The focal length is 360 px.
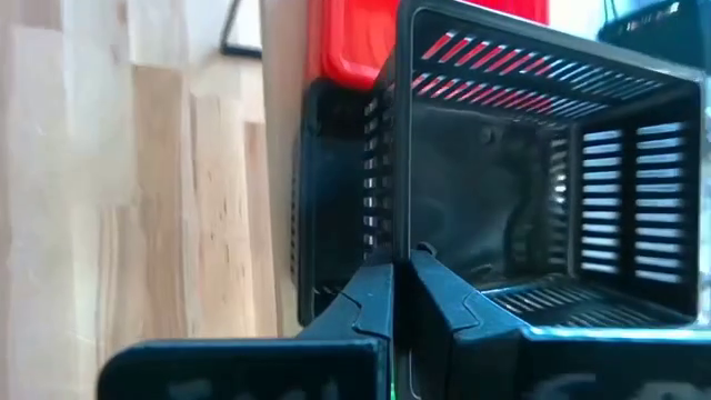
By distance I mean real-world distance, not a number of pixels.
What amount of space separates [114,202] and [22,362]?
0.129m

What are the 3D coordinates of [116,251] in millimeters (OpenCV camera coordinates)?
(-200, 41, 291)

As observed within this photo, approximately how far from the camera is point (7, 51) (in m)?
0.263

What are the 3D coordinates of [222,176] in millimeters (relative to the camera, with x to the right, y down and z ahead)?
(-129, -24, 336)

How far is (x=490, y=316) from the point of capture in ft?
0.216

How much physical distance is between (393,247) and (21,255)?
12.04 inches

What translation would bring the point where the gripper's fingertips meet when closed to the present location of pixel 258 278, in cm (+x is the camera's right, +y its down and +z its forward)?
(-11.0, 5.6, 24.0)

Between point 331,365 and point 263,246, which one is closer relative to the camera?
point 331,365

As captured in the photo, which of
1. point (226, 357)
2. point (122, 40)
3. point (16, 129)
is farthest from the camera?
point (122, 40)

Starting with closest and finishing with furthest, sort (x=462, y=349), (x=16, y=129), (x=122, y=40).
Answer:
(x=462, y=349)
(x=16, y=129)
(x=122, y=40)

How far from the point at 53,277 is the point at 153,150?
122 mm

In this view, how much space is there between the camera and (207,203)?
32.9 centimetres

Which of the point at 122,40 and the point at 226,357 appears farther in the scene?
the point at 122,40

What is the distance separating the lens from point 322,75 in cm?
16.6

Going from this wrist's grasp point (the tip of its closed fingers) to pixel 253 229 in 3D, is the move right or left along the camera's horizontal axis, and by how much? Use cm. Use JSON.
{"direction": "left", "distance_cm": 11.4}

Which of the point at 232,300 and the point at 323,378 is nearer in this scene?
the point at 323,378

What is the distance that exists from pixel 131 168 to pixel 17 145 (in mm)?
73

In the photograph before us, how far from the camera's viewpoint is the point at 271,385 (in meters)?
0.035

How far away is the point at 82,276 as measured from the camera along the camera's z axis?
27.9cm

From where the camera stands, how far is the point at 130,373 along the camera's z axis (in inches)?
1.37

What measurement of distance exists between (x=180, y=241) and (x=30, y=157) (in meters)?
0.122

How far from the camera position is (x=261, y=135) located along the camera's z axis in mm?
358

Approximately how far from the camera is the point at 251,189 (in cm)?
35.0

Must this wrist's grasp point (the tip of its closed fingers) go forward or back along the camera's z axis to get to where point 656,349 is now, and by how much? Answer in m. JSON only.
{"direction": "back", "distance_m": 0.074}

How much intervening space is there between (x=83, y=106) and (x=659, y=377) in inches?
14.41

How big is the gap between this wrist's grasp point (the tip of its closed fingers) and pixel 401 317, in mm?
20

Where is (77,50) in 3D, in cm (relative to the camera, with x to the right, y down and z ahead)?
(-22.6, -12.0, 28.4)
